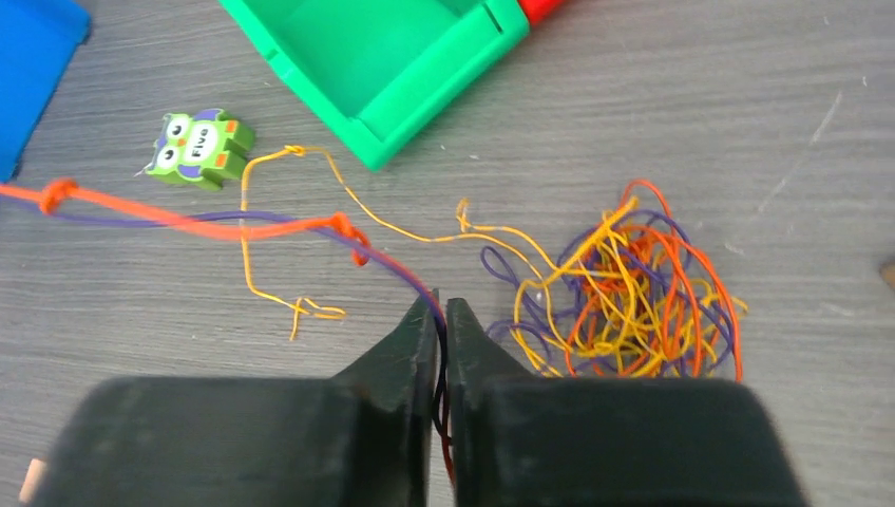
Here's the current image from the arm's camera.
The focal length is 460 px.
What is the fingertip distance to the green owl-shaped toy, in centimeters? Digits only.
24.8
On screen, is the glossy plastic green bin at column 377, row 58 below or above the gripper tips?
above
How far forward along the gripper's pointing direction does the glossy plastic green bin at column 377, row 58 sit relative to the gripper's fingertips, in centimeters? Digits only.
21.6
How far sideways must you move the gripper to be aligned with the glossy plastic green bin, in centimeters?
4.7 to the left
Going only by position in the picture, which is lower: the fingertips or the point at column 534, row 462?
the point at column 534, row 462
